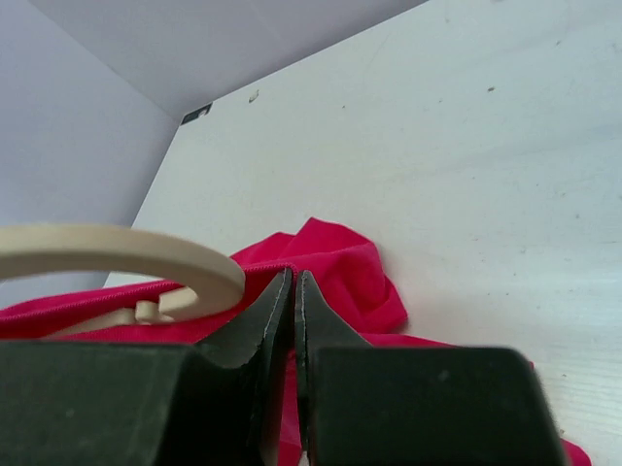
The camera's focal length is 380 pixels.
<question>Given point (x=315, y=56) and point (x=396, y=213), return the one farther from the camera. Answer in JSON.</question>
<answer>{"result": "point (x=315, y=56)"}</answer>
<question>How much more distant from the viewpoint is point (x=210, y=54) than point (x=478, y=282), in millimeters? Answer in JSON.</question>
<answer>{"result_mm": 441}</answer>
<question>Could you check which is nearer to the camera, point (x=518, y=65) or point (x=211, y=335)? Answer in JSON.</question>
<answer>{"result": "point (x=211, y=335)"}</answer>
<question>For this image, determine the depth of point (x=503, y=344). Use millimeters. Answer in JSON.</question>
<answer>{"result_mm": 285}</answer>
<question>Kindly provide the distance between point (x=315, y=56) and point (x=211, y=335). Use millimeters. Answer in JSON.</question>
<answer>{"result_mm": 689}</answer>
